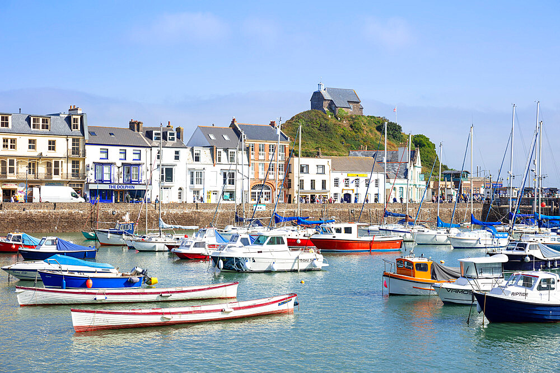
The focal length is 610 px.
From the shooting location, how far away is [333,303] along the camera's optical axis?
30.5 metres

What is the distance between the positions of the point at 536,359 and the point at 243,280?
61.3 feet

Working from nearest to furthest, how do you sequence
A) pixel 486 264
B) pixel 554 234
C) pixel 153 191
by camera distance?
pixel 486 264 → pixel 554 234 → pixel 153 191

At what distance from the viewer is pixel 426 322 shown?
26.7 m

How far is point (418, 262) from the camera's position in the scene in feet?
101

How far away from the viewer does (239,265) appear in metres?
39.0

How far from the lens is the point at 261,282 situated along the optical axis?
36.2 m

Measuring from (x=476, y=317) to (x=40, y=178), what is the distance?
58.6 meters

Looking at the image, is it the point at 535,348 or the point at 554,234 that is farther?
the point at 554,234

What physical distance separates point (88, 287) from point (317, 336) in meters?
12.7

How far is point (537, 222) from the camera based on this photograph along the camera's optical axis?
212 feet

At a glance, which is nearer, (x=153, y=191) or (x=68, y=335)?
(x=68, y=335)

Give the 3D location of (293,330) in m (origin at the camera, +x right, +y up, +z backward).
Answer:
(0.57, -6.02, -25.56)

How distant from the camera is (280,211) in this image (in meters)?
77.5

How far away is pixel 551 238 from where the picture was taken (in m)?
50.0

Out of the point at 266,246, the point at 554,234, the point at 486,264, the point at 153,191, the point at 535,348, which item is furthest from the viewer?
the point at 153,191

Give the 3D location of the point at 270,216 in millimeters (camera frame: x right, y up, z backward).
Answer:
(-1097, -3524, -72500)

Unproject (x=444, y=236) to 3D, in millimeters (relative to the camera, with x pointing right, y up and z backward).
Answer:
(16457, -4973, -60938)

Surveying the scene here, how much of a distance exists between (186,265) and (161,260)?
11.8 ft

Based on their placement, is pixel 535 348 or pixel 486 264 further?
pixel 486 264

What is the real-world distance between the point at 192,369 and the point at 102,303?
9.99m

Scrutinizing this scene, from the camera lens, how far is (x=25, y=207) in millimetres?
64188

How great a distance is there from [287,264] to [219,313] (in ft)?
45.1
